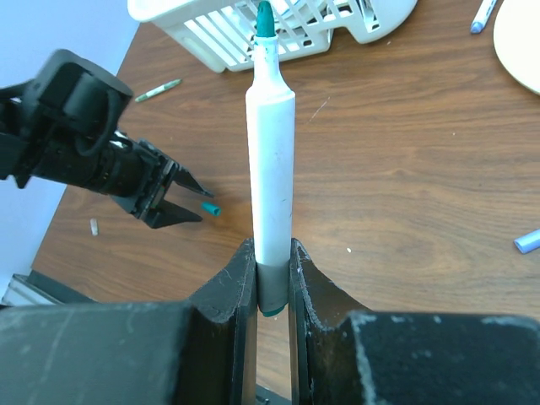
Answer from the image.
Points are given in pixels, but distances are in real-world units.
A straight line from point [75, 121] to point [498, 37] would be 41.9 cm long.
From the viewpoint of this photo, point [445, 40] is 37.7 cm away.
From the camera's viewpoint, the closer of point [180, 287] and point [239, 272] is point [239, 272].
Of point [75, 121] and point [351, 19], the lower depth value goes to point [75, 121].
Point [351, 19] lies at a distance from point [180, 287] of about 40.1 cm.
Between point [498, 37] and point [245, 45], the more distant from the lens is point [245, 45].
